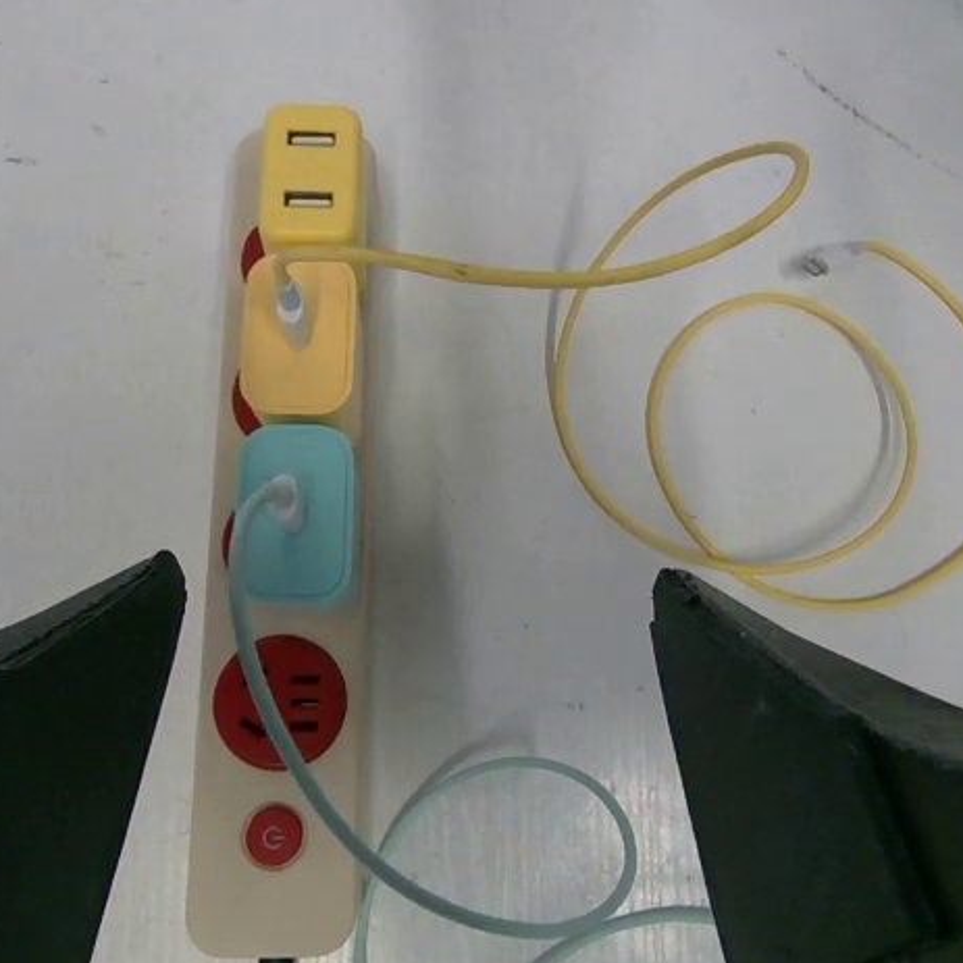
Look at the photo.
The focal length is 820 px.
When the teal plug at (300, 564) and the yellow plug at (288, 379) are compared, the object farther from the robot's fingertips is the yellow plug.
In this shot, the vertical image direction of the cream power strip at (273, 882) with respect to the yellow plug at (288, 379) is down.
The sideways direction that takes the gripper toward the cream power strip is left.
